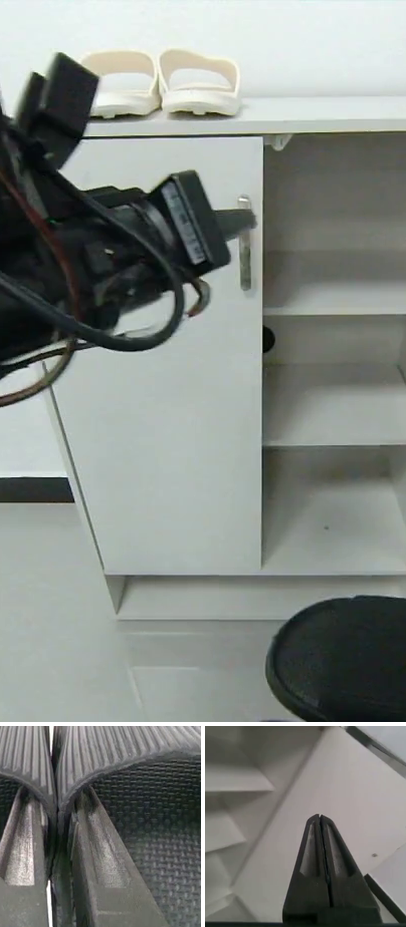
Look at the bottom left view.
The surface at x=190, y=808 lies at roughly 133 mm from the camera.
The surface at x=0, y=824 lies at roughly 111 mm from the camera.
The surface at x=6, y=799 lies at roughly 115 mm from the camera.
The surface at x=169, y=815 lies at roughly 130 mm from the camera.
